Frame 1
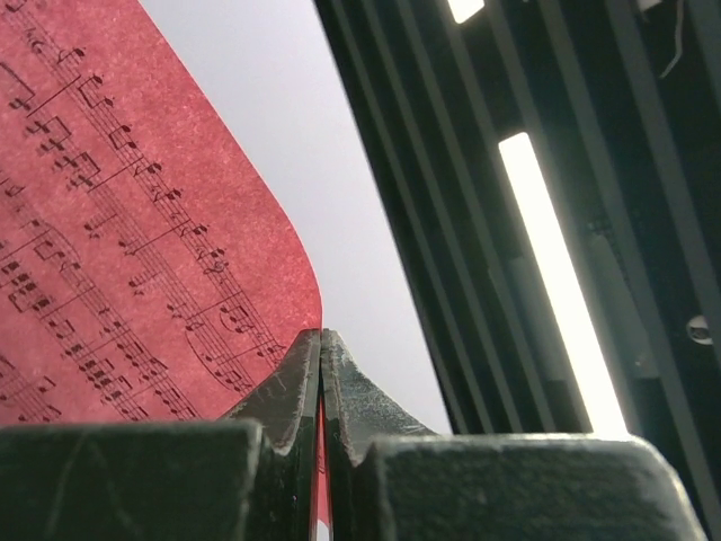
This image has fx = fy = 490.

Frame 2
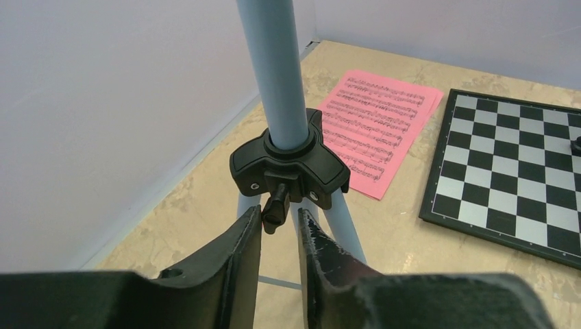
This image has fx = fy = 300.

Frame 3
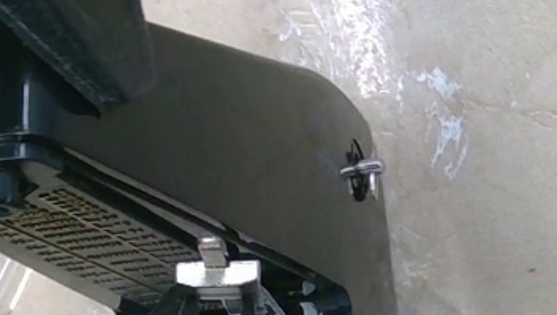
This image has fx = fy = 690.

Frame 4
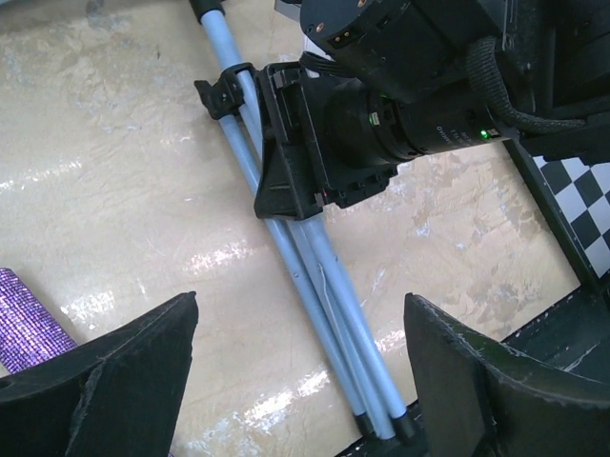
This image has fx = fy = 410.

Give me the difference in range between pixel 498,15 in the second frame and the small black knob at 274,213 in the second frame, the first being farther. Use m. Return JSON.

{"answer_m": 0.45}

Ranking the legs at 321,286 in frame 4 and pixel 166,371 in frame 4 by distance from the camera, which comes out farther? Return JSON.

{"answer": "legs at 321,286 in frame 4"}

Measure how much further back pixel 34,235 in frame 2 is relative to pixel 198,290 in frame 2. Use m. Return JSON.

{"answer_m": 0.36}

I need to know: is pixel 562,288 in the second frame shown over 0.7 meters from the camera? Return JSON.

{"answer": false}

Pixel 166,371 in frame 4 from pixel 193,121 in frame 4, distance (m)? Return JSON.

{"answer_m": 0.28}

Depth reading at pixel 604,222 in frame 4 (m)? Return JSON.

{"answer_m": 0.46}

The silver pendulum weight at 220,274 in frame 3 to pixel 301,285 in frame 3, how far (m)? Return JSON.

{"answer_m": 0.05}

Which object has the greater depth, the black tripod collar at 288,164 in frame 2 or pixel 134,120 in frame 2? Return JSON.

{"answer": "pixel 134,120 in frame 2"}

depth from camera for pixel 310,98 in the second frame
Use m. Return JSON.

{"answer_m": 0.66}

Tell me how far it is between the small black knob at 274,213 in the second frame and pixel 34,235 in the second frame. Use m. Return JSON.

{"answer_m": 0.46}

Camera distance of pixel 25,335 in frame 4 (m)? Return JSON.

{"answer_m": 0.27}

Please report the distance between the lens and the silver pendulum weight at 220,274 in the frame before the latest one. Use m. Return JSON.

{"answer_m": 0.14}

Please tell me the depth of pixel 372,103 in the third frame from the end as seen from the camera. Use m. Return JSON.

{"answer_m": 0.63}

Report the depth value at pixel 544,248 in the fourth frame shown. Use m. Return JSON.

{"answer_m": 0.45}

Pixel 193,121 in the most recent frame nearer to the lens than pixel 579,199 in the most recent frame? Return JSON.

{"answer": true}

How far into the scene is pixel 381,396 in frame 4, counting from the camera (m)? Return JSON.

{"answer_m": 0.33}

